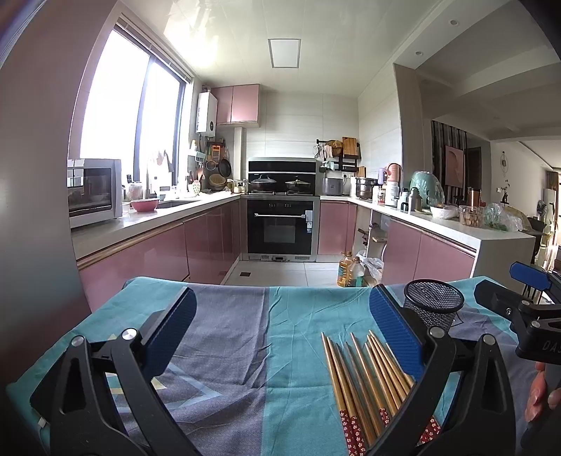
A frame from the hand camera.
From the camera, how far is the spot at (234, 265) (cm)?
about 226.1 centimeters
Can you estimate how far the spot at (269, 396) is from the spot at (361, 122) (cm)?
about 304.2 centimeters
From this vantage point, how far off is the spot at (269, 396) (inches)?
about 6.8 inches
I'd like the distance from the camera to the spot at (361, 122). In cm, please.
about 253.0 centimeters
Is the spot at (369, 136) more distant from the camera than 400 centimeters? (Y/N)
N
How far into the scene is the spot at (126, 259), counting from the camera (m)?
about 0.582 meters
